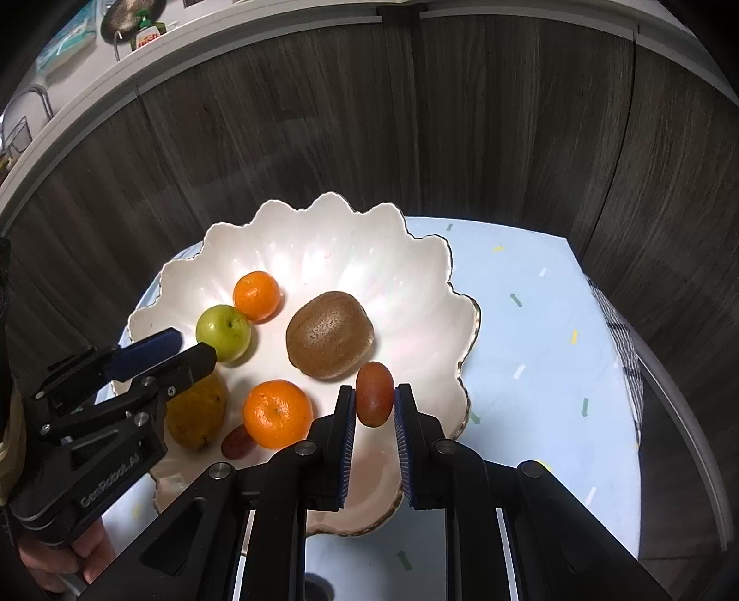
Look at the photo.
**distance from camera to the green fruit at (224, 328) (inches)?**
Estimated at 7.8 inches.

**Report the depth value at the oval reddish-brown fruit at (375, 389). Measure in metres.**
It's 0.116 metres away.

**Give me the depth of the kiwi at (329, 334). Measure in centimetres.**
Approximately 17.9 centimetres.

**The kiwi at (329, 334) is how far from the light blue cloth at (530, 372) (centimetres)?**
That's roughly 15.2 centimetres.

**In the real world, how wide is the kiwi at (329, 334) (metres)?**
The kiwi at (329, 334): about 0.062 metres.

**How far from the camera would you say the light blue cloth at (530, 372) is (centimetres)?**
The depth is 19.3 centimetres.

